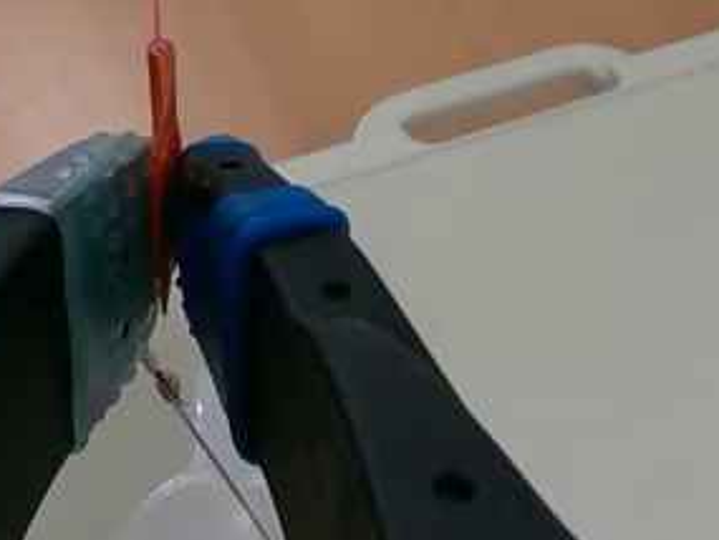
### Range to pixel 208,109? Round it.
It's about 73 centimetres away.

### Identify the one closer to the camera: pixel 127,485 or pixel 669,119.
The closer one is pixel 127,485.

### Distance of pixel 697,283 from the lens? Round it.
It's 40 centimetres away.

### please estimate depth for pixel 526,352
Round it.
That's 38 centimetres.

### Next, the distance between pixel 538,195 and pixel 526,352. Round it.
I'd say 7 centimetres.

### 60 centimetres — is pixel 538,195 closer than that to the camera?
yes

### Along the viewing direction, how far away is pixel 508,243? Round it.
40 centimetres or so.

